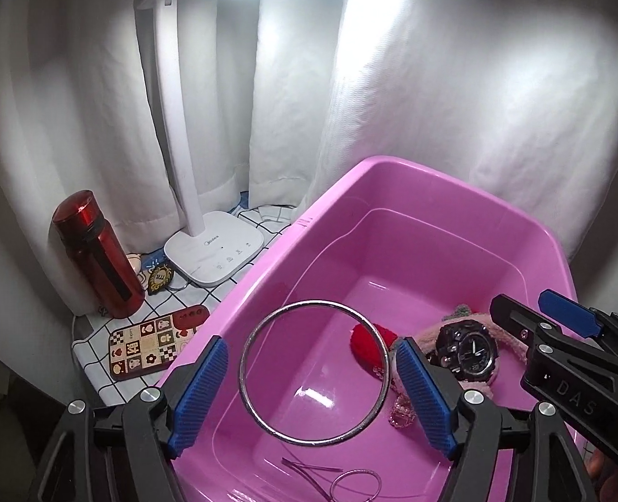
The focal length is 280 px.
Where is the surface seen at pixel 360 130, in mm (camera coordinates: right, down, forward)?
(52, -123, 259)

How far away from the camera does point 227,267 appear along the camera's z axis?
1.315 feet

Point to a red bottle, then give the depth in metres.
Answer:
[95,254], 0.261 metres

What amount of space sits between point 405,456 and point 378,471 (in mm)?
34

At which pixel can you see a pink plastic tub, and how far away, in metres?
[470,201], 0.275 metres

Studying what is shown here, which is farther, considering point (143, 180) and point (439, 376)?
point (143, 180)

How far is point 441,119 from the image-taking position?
28.5 centimetres

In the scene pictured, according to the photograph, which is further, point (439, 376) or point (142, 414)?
point (439, 376)

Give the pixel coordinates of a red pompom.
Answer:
(368, 343)

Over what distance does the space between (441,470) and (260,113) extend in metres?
0.522

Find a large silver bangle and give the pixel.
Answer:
(245, 372)

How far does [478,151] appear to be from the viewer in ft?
0.915

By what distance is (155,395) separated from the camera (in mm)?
66

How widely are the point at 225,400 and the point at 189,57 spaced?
15.35 inches

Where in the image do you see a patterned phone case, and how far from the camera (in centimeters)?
[152, 343], 30.7 centimeters

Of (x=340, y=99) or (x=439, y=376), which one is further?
(x=340, y=99)

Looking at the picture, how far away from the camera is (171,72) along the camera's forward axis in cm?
25.6

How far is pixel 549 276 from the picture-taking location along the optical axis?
0.206m

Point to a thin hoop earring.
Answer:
(355, 487)

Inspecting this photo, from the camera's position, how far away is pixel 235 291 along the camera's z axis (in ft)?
0.519

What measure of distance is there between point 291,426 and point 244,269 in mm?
237

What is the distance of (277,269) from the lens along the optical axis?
0.577 feet

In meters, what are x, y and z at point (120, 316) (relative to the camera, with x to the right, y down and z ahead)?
(-0.278, 0.092, 0.330)
